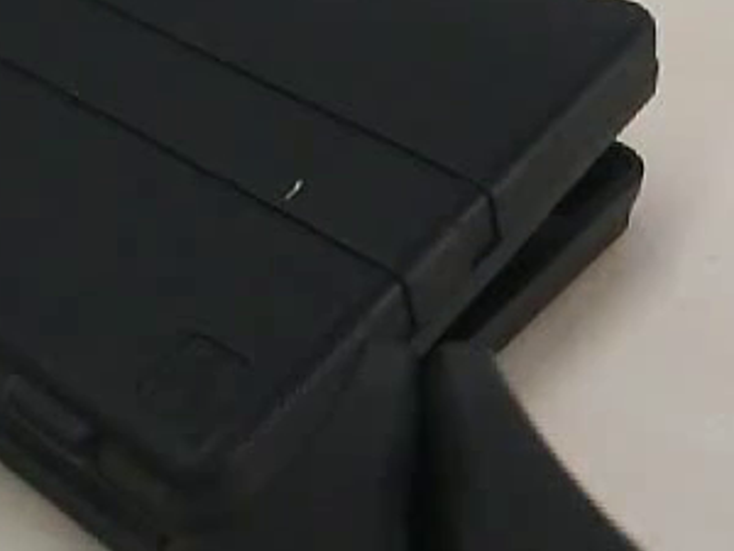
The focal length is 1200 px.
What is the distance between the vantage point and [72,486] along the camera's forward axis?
320 millimetres

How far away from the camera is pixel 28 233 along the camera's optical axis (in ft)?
1.074

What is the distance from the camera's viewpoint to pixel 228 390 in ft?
0.946

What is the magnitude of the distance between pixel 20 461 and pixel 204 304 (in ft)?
0.233

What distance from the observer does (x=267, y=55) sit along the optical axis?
371mm

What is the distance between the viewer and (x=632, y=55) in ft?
1.215

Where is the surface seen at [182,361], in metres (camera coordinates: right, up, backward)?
(-0.044, -0.020, -0.295)

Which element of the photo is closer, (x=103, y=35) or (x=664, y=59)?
(x=103, y=35)

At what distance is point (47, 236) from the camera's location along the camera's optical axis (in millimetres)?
326

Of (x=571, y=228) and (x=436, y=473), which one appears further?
(x=571, y=228)

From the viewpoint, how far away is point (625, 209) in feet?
1.357

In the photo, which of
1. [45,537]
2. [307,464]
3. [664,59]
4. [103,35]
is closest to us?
[307,464]

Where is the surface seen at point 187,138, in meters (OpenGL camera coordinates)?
(-0.052, 0.040, -0.347)

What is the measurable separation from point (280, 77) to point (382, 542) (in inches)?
11.57

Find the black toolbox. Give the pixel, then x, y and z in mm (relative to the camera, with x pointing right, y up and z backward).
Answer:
[101,182], at (-74, 26, -338)

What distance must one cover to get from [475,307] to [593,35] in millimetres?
93

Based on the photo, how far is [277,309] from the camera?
303 millimetres
